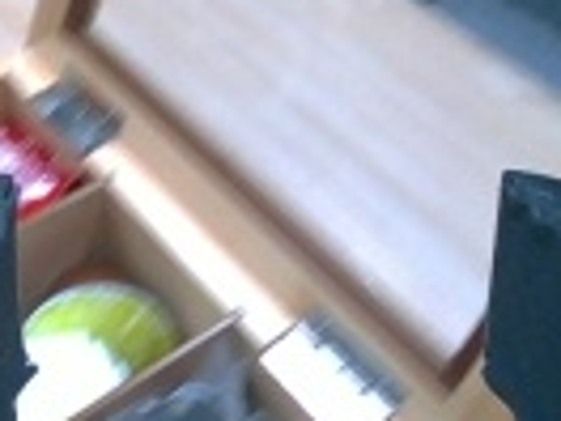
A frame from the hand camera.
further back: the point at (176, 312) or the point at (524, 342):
the point at (176, 312)
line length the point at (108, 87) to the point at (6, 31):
17.1 cm
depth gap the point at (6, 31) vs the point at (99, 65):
13.9 cm
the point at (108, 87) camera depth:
32.4 cm
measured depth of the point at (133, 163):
31.4 cm
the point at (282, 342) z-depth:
27.5 cm
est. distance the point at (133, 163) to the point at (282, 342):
8.4 cm
